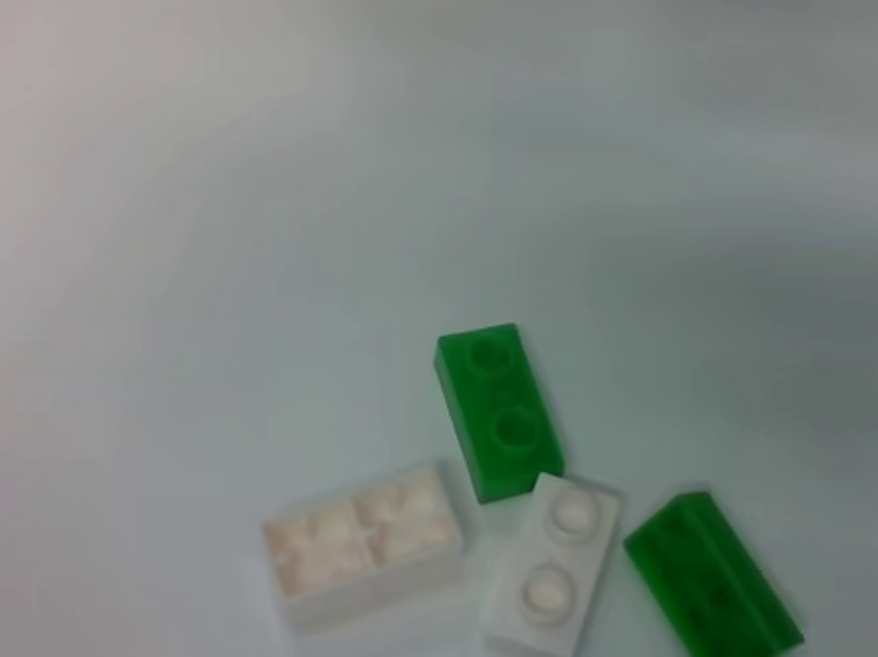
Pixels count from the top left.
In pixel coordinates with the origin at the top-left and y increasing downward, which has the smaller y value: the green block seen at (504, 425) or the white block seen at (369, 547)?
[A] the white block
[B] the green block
B
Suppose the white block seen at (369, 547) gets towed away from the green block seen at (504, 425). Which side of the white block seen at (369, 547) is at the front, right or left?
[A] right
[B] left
B
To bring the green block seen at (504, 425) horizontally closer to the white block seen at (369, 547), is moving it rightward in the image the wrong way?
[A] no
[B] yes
B
